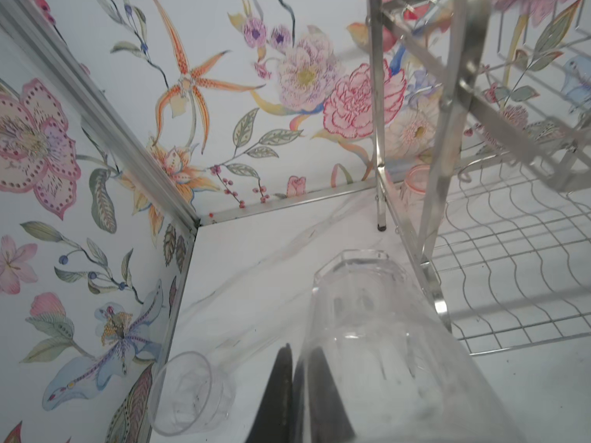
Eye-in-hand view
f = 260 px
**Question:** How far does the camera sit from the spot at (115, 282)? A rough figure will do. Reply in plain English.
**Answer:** Along the camera's viewing axis, the spot at (115, 282) is 18 in out.

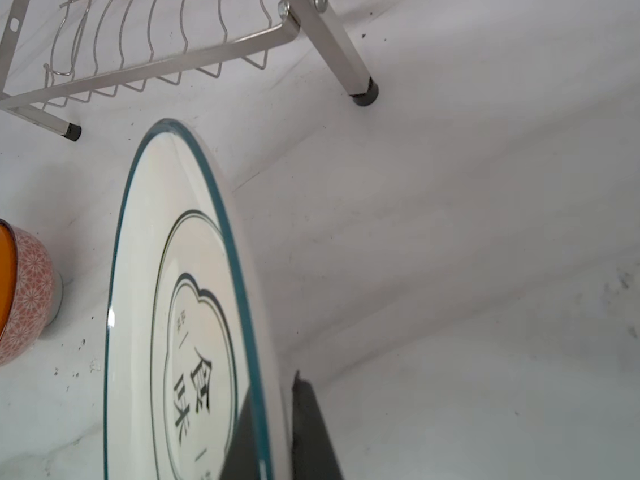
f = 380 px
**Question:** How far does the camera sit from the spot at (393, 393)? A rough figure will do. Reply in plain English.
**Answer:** Along the camera's viewing axis, the spot at (393, 393) is 8 in out.

